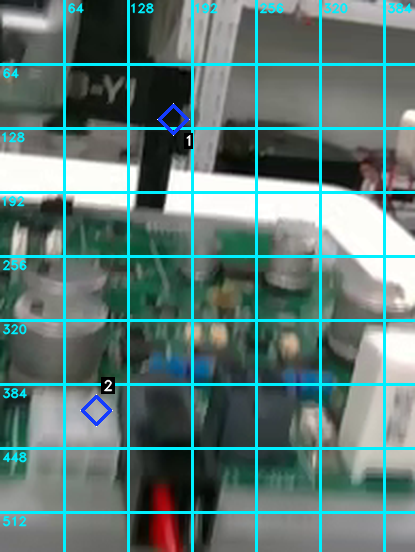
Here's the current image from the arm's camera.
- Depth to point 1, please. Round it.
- Point 1 sits about 0.3m away.
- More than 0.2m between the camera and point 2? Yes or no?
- no
